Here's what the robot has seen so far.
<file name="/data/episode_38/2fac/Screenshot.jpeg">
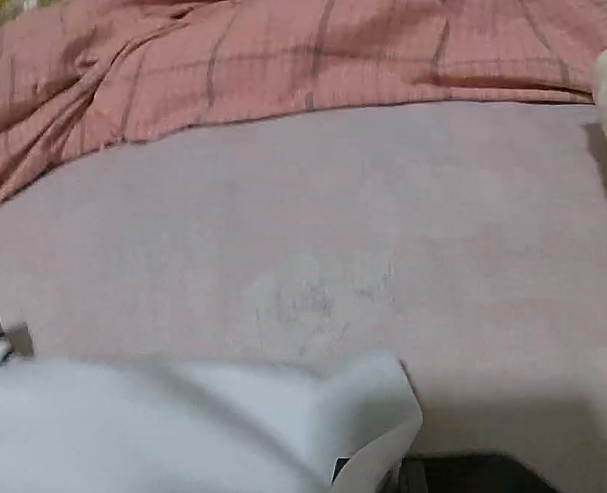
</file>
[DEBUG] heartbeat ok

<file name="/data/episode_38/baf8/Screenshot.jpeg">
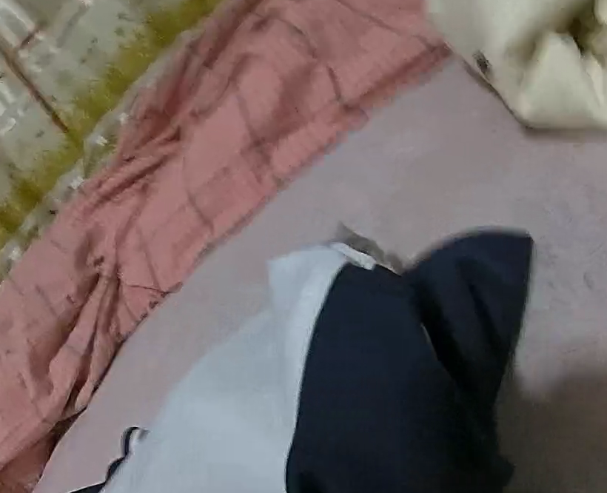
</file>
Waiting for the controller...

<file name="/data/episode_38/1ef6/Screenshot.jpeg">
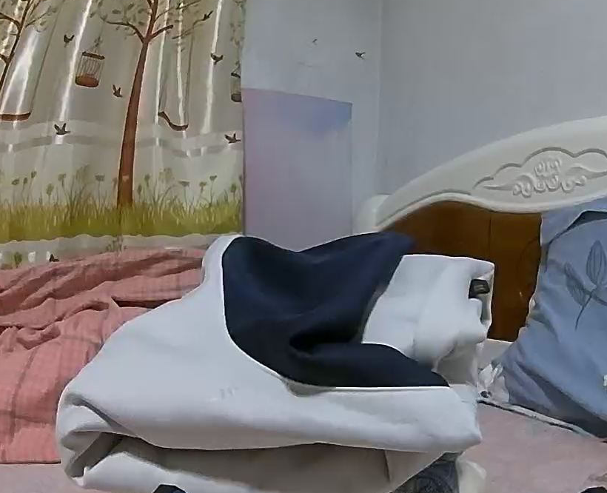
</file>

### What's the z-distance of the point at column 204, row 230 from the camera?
About 120.0cm

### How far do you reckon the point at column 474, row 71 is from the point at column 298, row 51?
About 61.5cm

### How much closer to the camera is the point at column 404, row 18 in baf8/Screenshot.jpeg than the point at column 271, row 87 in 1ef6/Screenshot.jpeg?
93.3cm

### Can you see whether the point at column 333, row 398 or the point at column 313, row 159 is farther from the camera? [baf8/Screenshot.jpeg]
The point at column 313, row 159

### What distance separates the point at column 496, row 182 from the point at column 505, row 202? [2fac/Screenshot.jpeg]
About 2.4cm

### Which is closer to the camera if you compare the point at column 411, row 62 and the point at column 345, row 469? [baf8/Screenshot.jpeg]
The point at column 345, row 469

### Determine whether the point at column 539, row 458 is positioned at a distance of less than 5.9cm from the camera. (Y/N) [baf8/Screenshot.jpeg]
N

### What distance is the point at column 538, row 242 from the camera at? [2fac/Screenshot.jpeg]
About 19.9cm

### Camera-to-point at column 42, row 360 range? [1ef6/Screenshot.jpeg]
About 54.1cm

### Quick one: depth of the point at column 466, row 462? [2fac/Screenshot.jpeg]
About 11.3cm

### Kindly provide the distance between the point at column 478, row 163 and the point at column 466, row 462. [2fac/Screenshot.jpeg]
About 20.7cm

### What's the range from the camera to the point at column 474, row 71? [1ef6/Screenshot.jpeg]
About 112.2cm

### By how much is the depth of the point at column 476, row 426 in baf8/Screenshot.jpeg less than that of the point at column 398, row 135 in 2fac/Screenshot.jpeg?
22.0cm

